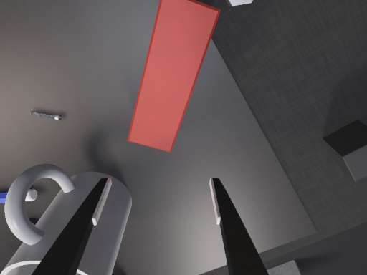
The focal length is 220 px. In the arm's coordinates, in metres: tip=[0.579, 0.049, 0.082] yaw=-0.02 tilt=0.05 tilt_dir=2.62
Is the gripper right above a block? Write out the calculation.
Block: at (171, 70)
Where the gripper would land: (166, 146)
Error right in the picture ~ 0.007 m
Error up in the picture ~ 0.071 m
Picture right, in the arm's axes = (cos(yaw), sin(yaw)) = (cos(-0.02), sin(-0.02)) = (1.000, -0.020)
Picture up, in the arm's axes = (-sin(yaw), cos(yaw)) = (0.020, 1.000)
Move = error right * picture right + error up * picture up = 0.007 * (1.000, -0.020) + 0.071 * (0.020, 1.000) = (0.008, 0.071) m
Goal = tip + move = (0.579, 0.049) + (0.008, 0.071) = (0.587, 0.120) m
Distance to move = sqrt(0.008**2 + 0.071**2) = 0.071 m
Lined up (within 0.02 m)? 0.071 >= 0.02, so no
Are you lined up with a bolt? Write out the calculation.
Bolt: at (46, 115)
Where the gripper would land: (166, 146)
Error right in the picture ~ -0.093 m
Error up in the picture ~ 0.027 m
Picture right, in the arm's axes = (cos(yaw), sin(yaw)) = (cos(-0.02), sin(-0.02)) = (1.000, -0.020)
Picture up, in the arm's axes = (-sin(yaw), cos(yaw)) = (0.020, 1.000)
Move = error right * picture right + error up * picture up = -0.093 * (1.000, -0.020) + 0.027 * (0.020, 1.000) = (-0.092, 0.029) m
Goal = tip + move = (0.579, 0.049) + (-0.092, 0.029) = (0.487, 0.078) m
Distance to move = sqrt((-0.092)**2 + 0.029**2) = 0.096 m
Lined up (within 0.02 m)? 0.096 >= 0.02, so no
